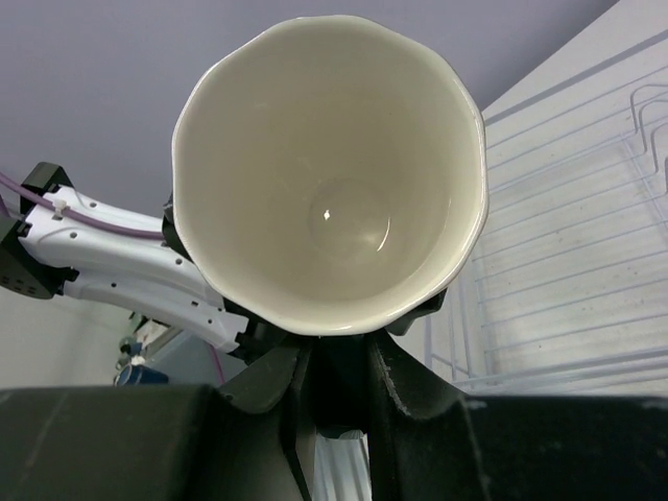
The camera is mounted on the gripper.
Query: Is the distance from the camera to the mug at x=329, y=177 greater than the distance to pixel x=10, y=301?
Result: no
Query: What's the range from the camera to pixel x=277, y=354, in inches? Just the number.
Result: 4.1
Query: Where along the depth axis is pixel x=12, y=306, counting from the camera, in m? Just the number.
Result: 2.057
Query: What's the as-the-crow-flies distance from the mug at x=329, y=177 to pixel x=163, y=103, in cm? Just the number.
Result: 56.1
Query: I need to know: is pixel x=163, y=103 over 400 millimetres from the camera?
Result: yes
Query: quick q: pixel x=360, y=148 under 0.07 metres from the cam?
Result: no
